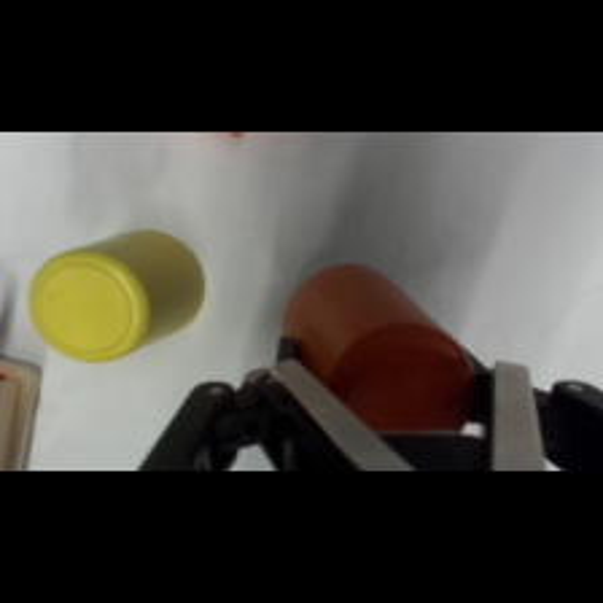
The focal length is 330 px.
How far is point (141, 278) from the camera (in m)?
0.162
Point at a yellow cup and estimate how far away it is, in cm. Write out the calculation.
Pixel: (109, 300)
Edge pixels: (100, 244), (135, 349)
Apparent size = √((135 − 100)² + (349 − 244)²) = 111 px
Real size ≈ 5.4 cm
Depth = focal length × real size / apparent size = 330 × 5.4 / 111 = 16.1 cm
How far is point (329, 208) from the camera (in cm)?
23.2
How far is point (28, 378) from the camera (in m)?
0.238
